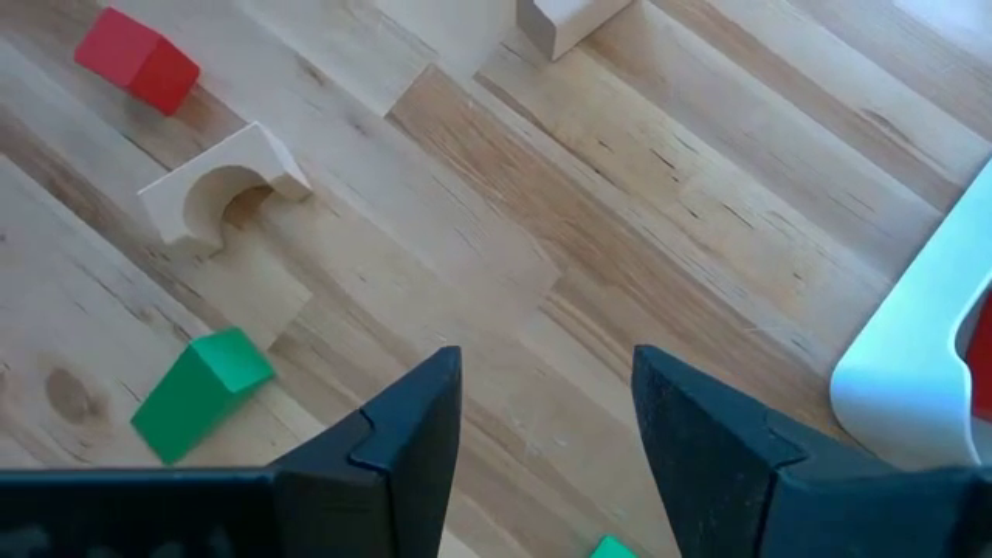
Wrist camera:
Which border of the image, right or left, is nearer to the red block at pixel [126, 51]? Left.
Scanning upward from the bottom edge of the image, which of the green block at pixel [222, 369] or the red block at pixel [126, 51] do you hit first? The green block.
